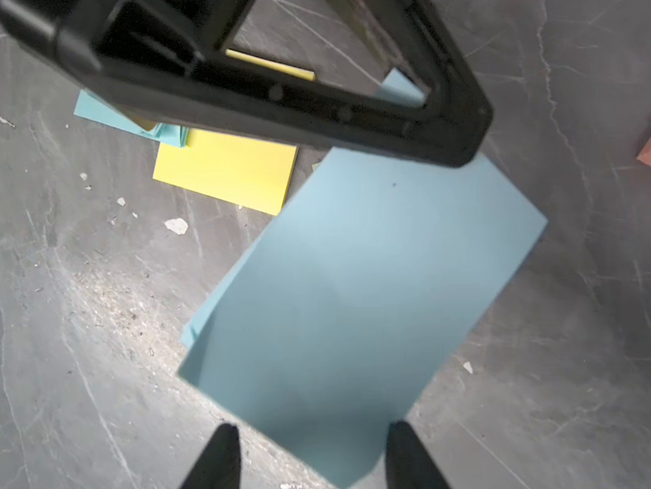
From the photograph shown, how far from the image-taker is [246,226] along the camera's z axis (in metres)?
0.23

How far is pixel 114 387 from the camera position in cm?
23.7

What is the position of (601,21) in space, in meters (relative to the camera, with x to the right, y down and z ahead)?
(0.151, -0.115, 0.231)

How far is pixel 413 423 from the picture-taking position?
0.23 meters

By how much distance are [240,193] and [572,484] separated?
22.4cm

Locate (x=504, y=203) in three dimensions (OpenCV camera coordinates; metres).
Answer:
(0.040, -0.009, 0.097)

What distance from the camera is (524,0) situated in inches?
9.11

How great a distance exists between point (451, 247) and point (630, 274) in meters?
0.19

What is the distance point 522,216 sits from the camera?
0.10 meters

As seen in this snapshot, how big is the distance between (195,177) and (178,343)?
0.09m

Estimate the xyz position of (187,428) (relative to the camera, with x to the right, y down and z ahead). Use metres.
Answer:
(-0.077, 0.094, 0.237)

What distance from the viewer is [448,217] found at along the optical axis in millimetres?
94

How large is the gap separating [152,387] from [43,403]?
0.215 ft

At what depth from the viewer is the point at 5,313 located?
23.8 centimetres

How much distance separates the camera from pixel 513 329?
23.4 centimetres

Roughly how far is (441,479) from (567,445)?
194 millimetres

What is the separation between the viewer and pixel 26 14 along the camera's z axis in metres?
0.06

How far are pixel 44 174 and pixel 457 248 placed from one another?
24.6 centimetres
